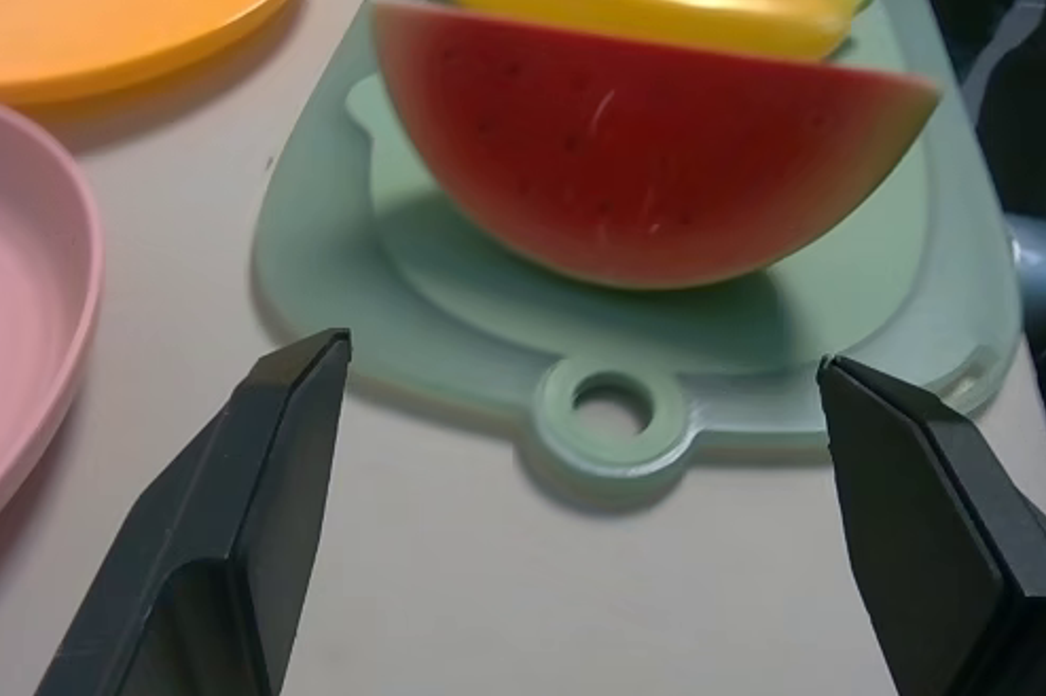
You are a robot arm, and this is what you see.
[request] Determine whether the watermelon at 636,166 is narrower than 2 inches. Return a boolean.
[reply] False
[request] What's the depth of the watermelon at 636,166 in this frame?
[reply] About 7.9 inches.
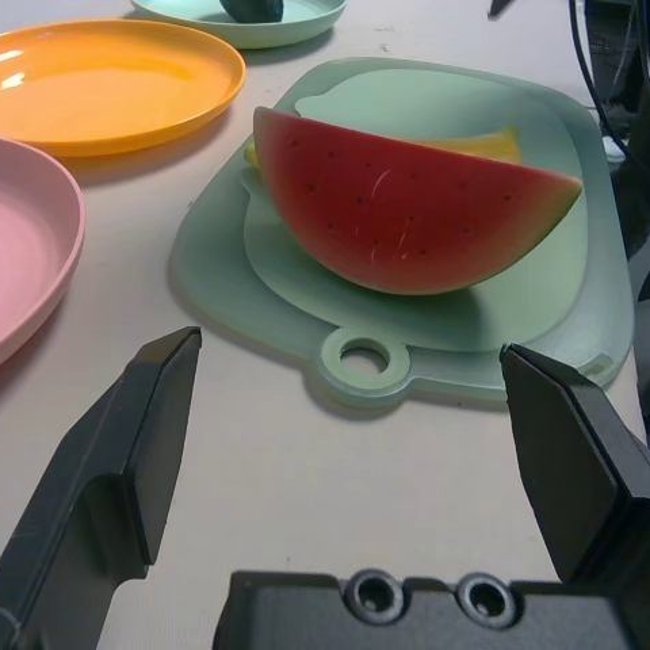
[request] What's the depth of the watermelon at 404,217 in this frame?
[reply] About 8.4 inches.
